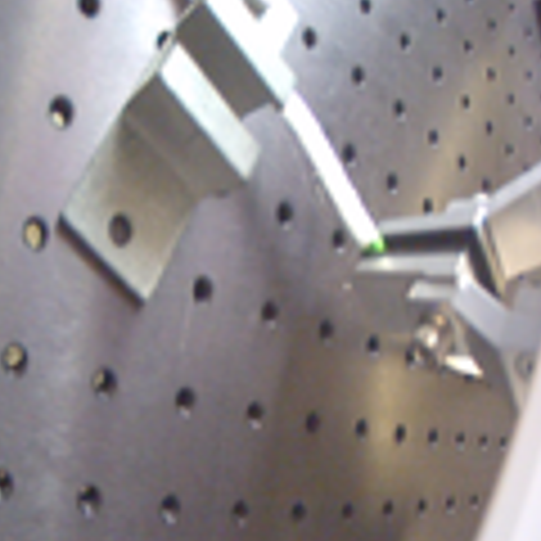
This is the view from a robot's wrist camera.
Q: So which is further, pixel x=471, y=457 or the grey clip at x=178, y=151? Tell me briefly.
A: Pixel x=471, y=457.
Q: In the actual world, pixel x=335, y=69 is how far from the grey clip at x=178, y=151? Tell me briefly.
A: They're about 7.5 cm apart.
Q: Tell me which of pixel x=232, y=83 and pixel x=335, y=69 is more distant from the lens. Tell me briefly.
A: That would be pixel x=335, y=69.
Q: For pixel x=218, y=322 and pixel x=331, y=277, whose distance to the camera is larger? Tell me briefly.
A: It's pixel x=331, y=277.
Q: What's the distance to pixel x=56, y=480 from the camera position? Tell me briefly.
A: Around 11.5 cm.
